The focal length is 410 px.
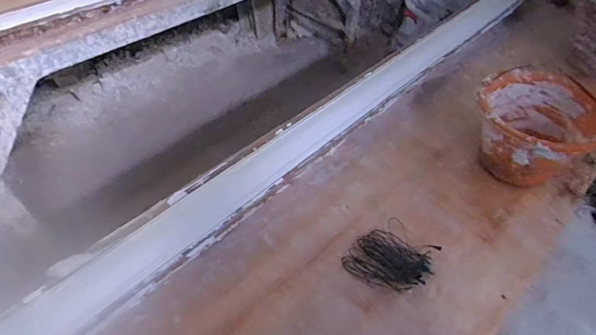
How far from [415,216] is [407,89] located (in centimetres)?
37.6

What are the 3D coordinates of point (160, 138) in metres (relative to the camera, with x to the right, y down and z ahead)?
(-0.821, -0.171, 2.435)

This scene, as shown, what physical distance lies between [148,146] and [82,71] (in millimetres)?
590

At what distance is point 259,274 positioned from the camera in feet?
2.377

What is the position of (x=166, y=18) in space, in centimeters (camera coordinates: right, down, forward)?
(-47.1, -53.7, 146.9)

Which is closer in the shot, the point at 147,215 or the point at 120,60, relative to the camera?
the point at 147,215

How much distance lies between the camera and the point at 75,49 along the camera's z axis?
128.3 centimetres

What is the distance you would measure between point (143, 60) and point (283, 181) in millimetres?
2090

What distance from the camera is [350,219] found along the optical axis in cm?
80.1

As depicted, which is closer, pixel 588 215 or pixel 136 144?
pixel 588 215

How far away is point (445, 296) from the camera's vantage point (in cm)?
68.3

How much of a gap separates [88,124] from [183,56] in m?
0.737

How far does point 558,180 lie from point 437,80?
1.295 feet

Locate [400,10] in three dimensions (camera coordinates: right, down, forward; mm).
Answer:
(666, -1017, 2624)

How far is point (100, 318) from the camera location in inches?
24.75

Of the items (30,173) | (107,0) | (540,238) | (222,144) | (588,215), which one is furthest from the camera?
(222,144)

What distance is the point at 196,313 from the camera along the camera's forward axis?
664 mm

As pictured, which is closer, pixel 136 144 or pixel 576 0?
pixel 576 0

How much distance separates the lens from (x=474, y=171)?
87.8 centimetres

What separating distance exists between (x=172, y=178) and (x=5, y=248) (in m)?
1.020

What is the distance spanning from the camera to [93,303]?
2.092 feet

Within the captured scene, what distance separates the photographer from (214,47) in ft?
8.955

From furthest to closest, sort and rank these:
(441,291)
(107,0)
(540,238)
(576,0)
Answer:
(107,0)
(576,0)
(540,238)
(441,291)
